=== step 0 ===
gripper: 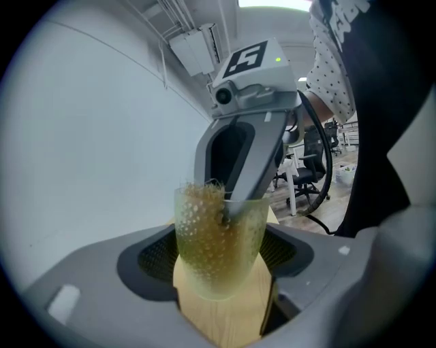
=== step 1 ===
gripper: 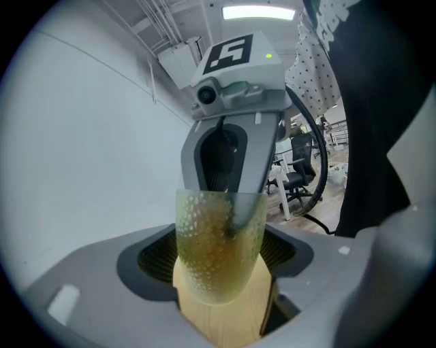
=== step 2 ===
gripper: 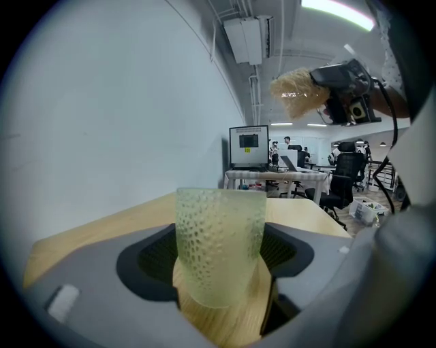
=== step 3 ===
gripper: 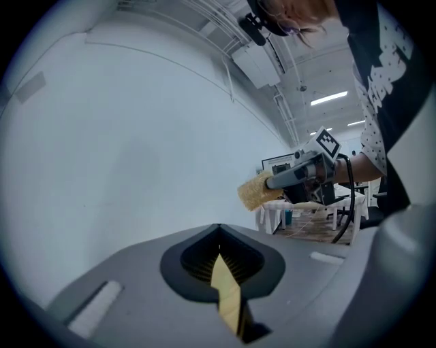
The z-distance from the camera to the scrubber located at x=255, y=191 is 19.1 cm.
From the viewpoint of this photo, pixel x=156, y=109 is 50.7 cm away.
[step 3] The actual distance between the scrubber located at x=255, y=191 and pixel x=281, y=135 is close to 402.9 cm.
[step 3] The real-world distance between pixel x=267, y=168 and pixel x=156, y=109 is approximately 116.6 cm.
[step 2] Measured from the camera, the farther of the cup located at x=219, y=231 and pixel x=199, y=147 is pixel x=199, y=147.
